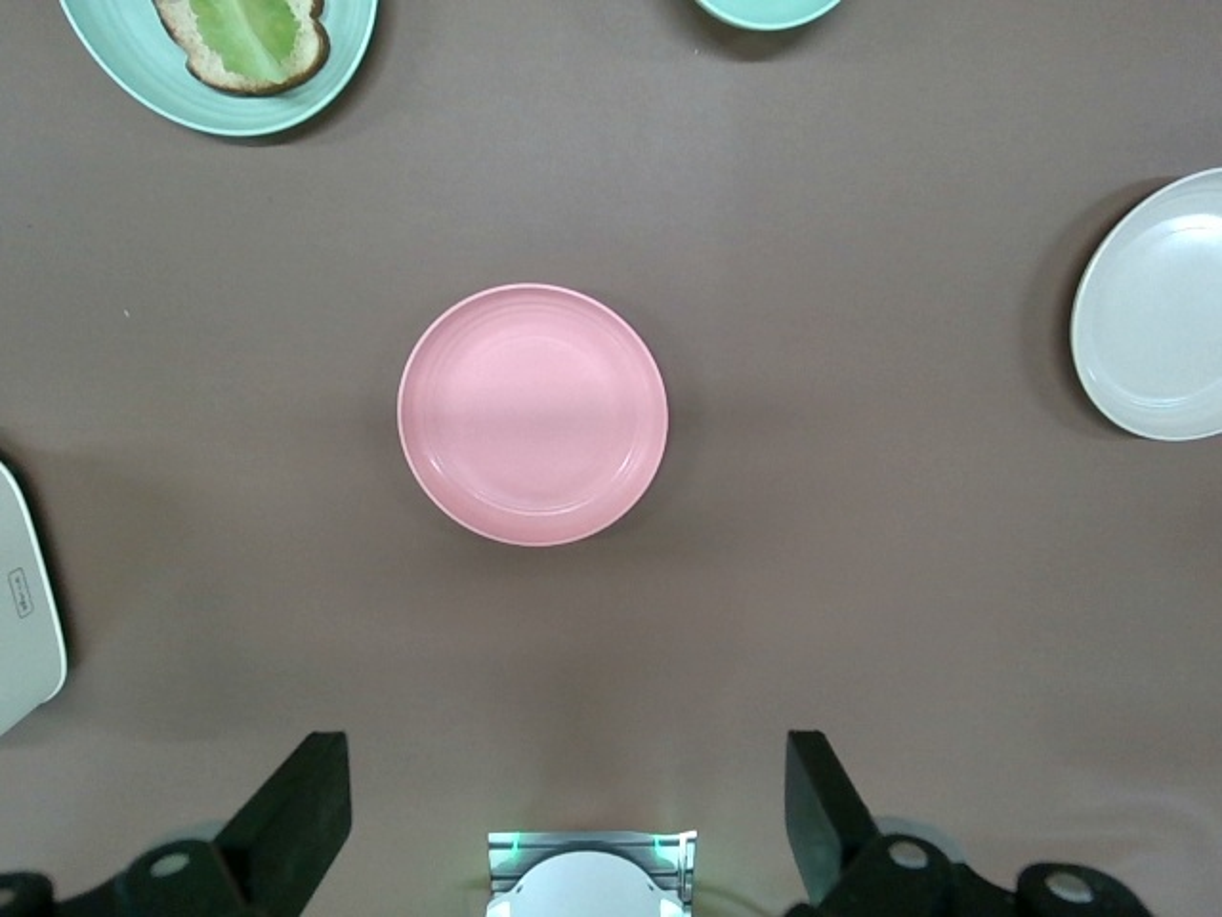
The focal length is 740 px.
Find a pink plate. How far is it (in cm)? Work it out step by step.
Location: (535, 415)
Edge pixels: (398, 414), (667, 414)
Size in the image = 667 - 398 = 269 px
Actual size: about 19.8 cm
Distance from the camera = focal length * actual size / size in the image = 740 * 19.8 / 269 = 54.5 cm
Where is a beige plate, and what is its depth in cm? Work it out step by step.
Location: (1156, 308)
Edge pixels: (1145, 197), (1145, 438)
Size in the image = 438 - 197 = 241 px
Actual size: about 17.9 cm
Distance from the camera = focal length * actual size / size in the image = 740 * 17.9 / 241 = 55.0 cm
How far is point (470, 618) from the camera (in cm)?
62.0
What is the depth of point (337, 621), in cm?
61.7
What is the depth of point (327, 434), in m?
0.57
